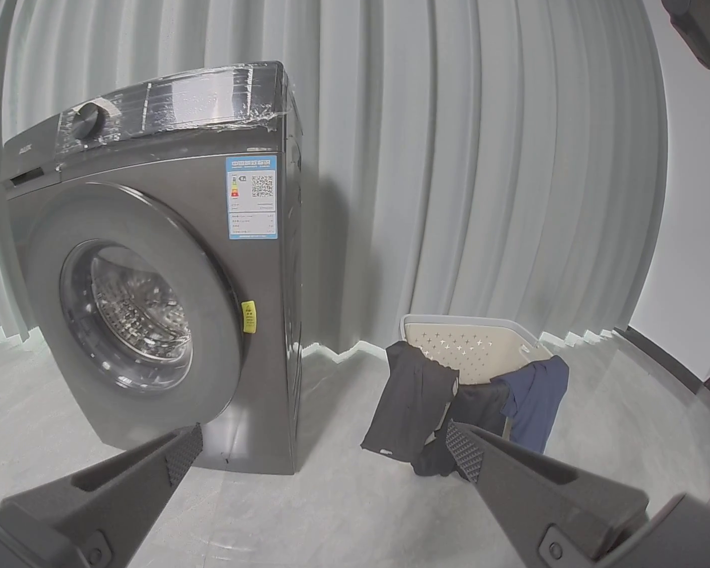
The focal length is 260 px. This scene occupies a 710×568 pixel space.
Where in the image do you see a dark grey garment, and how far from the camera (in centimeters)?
[408, 400], 50.1 centimeters

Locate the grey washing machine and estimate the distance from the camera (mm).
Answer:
(169, 262), 298 mm

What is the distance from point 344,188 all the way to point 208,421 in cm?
75.2

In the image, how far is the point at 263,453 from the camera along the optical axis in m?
0.499

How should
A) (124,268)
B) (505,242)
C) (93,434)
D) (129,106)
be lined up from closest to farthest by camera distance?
(129,106)
(124,268)
(93,434)
(505,242)

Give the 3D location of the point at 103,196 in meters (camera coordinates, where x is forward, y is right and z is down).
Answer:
(0.245, -0.332, -0.126)

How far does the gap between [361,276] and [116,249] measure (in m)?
0.769

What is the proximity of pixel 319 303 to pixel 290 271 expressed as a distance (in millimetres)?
599

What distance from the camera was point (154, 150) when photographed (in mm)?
268

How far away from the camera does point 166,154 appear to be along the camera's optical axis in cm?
27.5

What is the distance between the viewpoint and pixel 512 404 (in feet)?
1.608

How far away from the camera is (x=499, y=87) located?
0.802m

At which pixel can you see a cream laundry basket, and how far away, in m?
(469, 339), 0.748 m

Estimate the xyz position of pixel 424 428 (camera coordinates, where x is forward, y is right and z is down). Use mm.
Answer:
(482, 146, 289)

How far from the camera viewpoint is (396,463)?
63.4 cm

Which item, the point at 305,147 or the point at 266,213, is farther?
the point at 305,147

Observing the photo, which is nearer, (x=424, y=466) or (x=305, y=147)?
(x=424, y=466)

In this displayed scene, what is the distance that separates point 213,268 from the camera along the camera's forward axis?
0.996ft

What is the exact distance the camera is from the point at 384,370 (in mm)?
1030

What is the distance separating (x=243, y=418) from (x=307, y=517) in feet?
0.972
